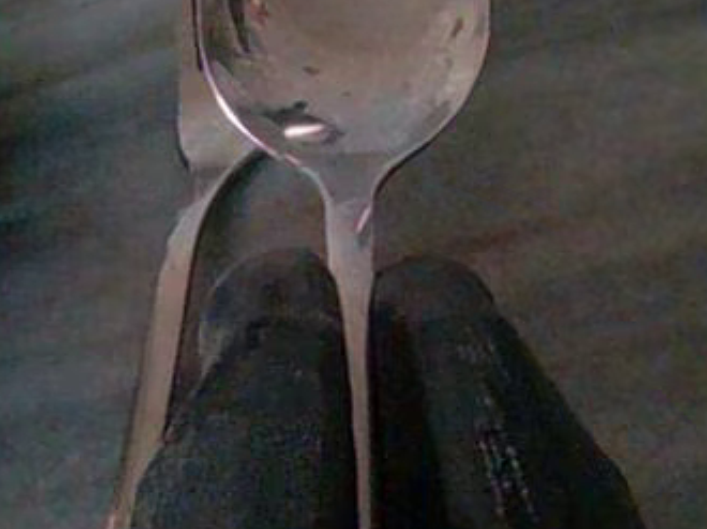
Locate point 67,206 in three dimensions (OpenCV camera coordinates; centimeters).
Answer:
(-5.1, -1.0, 15.0)

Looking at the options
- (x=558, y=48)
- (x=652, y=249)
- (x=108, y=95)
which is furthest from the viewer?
(x=108, y=95)

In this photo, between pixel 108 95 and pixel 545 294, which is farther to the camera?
pixel 108 95

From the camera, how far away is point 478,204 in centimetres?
12.2

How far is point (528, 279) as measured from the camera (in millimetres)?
113

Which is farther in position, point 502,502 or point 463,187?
point 463,187

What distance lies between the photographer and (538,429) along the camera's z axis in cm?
7.5

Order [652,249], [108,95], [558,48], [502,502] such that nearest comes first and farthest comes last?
[502,502] < [652,249] < [558,48] < [108,95]

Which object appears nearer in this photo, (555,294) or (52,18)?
(555,294)

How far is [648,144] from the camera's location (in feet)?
0.389

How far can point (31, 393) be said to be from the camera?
128mm

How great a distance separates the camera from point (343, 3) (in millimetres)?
122

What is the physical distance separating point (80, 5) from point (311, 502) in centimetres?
16.1

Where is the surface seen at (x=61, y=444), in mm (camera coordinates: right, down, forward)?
(-42, 26, 121)

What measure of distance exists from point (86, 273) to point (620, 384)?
0.276ft

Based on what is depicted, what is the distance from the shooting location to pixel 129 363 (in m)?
0.125

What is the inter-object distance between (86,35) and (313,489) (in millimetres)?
148

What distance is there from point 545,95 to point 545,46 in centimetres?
1.0

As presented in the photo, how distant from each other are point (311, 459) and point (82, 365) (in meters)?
0.074

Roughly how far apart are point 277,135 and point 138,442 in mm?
46

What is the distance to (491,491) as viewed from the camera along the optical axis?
0.216 ft

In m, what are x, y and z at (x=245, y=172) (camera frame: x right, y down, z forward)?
(-0.018, -0.015, 0.142)

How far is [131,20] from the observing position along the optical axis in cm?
18.0
